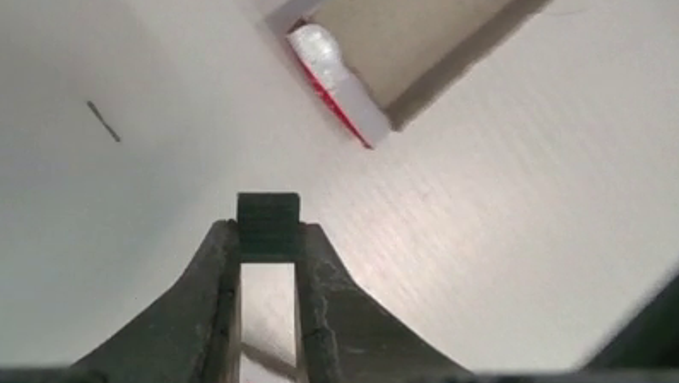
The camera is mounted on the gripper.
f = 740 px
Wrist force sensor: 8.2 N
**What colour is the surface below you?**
It's an off-white colour.

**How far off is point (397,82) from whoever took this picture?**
19.7 cm.

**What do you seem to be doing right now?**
It isn't clear, but I may be about to pick something up near the open box.

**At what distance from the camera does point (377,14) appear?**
19.3 cm.

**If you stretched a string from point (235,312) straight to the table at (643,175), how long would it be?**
16.5 cm.

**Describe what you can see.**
I see my dark gripper over a pale surface, with part of an open cardboard box at the top and a small thin dark piece lying to the left.

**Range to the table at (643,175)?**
22.7 cm.

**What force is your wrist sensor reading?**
My wrist sensor is reading 8.2 N.

